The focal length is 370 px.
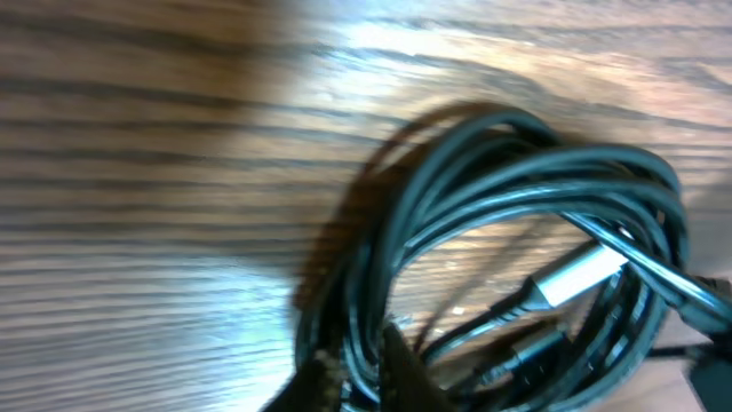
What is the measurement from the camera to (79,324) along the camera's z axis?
0.087m

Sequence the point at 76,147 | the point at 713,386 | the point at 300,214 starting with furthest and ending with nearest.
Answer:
1. the point at 713,386
2. the point at 300,214
3. the point at 76,147

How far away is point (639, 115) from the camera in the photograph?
0.343 feet

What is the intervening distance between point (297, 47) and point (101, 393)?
0.104 meters

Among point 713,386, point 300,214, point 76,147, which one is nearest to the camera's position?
point 76,147

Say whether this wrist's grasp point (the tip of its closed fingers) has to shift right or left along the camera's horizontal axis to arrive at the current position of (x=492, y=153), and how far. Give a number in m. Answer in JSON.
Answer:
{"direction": "right", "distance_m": 0.032}

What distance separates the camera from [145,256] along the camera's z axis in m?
0.083

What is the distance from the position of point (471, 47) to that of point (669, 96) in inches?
2.66

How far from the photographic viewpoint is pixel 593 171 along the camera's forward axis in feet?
0.324

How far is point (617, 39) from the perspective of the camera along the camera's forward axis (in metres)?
0.090

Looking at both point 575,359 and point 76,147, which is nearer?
point 76,147

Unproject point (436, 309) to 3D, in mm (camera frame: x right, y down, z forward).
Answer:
(23, 34, 123)

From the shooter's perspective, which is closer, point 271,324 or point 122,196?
point 122,196

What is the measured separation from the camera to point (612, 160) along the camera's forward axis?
99 millimetres

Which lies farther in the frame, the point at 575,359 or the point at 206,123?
the point at 575,359

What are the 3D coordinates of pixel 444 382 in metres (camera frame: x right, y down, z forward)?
(0.030, 0.068, 0.143)

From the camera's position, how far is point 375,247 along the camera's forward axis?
0.295 feet

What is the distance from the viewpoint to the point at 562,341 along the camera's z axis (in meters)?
0.144

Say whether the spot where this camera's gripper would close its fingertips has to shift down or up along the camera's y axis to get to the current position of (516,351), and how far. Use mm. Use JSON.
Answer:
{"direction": "down", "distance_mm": 22}

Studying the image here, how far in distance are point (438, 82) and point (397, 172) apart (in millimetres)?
22

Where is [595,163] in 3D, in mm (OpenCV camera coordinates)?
(61, -12, 98)

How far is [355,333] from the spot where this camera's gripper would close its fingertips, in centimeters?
0.2

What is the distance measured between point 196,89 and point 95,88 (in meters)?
0.016

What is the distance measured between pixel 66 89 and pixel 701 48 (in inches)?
5.79

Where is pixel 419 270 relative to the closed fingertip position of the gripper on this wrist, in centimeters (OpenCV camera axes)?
(1.6, -1.5, 1.6)

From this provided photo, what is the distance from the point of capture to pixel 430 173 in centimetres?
8.6

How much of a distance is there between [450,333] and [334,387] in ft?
0.227
